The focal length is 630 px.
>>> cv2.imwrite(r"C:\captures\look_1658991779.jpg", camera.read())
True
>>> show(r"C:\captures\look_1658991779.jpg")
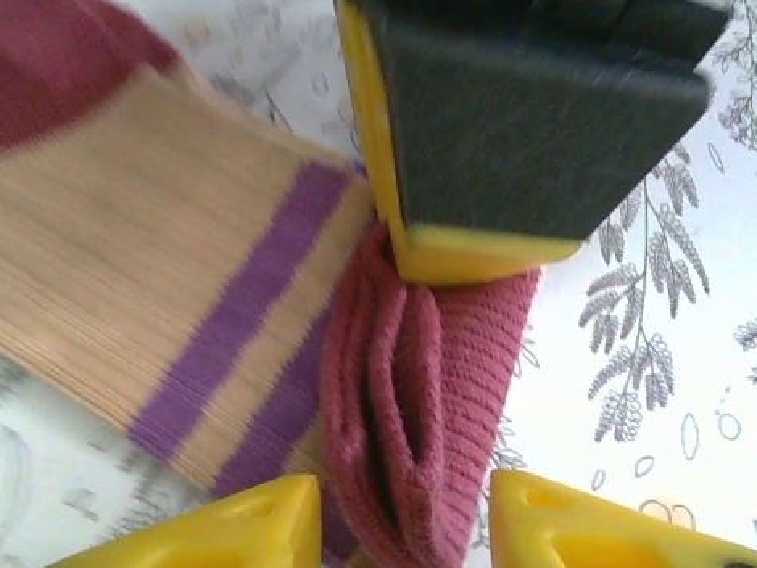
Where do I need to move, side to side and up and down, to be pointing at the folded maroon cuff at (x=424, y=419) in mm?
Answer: Move 4 mm to the right and 3 mm up to align with the folded maroon cuff at (x=424, y=419).
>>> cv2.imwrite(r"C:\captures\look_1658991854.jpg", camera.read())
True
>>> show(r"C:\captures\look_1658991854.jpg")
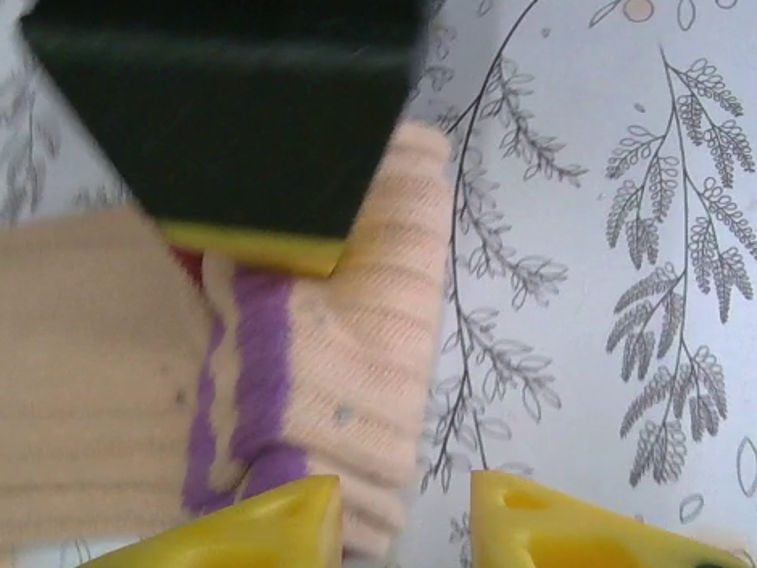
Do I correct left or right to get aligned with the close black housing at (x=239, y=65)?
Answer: Left!
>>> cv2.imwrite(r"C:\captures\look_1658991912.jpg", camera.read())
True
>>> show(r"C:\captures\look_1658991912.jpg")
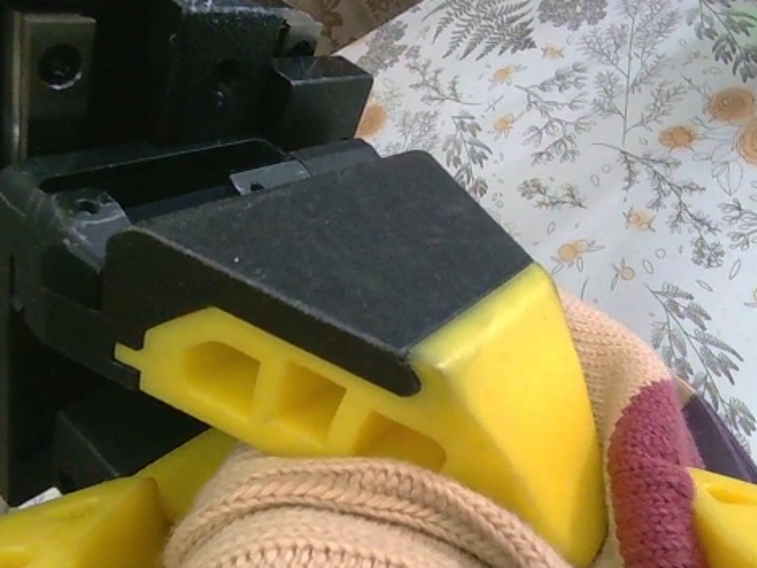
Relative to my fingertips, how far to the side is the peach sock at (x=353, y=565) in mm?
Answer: 5 mm to the left, roughly.
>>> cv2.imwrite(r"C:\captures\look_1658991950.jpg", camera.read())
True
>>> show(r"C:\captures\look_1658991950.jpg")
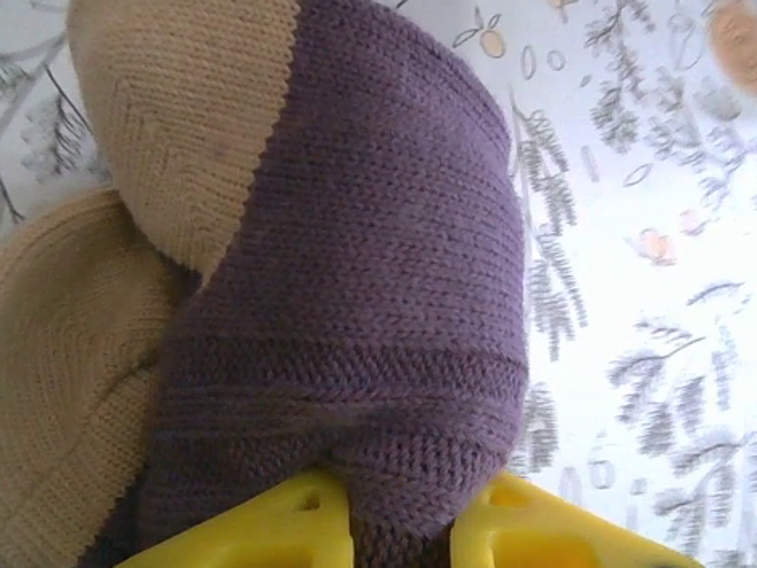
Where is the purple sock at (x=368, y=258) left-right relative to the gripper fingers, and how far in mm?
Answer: It's 4 mm to the left.
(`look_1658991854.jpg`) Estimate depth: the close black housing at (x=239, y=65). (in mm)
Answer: 85 mm.
